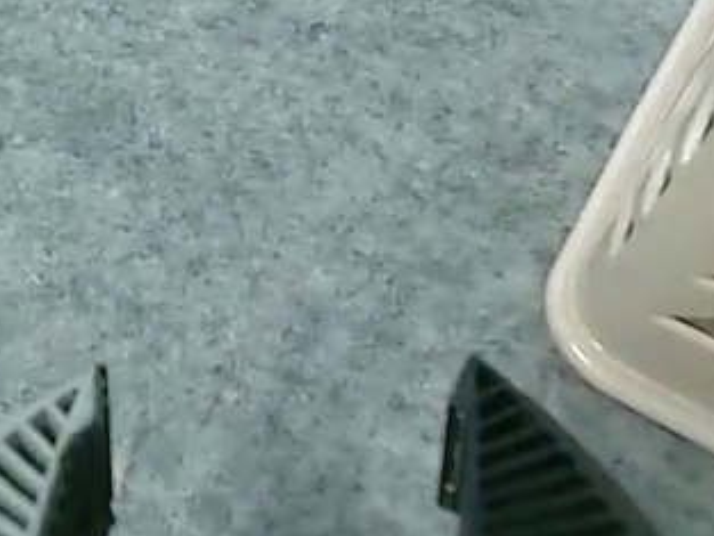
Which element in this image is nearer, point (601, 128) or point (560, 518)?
point (560, 518)

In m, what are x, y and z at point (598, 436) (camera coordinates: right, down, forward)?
(0.035, 0.024, 0.161)

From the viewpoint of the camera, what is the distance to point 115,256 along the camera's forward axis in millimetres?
155

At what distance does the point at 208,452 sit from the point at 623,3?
0.10m

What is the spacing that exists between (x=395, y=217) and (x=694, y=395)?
4.8 cm

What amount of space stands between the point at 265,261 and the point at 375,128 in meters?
0.03

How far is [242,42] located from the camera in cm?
17.0

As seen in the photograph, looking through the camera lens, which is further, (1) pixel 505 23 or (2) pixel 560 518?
(1) pixel 505 23

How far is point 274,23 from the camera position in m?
0.17

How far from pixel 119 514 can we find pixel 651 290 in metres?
0.08

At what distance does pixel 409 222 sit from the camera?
0.17 metres

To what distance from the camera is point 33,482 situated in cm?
9.9

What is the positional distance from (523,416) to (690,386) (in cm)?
4.5

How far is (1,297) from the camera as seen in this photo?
0.491ft

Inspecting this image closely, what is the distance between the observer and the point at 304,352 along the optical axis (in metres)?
0.16

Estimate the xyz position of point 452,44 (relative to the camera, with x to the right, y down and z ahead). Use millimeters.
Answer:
(16, -38, 177)

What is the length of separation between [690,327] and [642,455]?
0.03m

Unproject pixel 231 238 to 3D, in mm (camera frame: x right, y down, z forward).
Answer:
(-19, -4, 159)

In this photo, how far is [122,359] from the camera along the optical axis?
0.493 ft

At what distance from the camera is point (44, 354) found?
14.8 centimetres
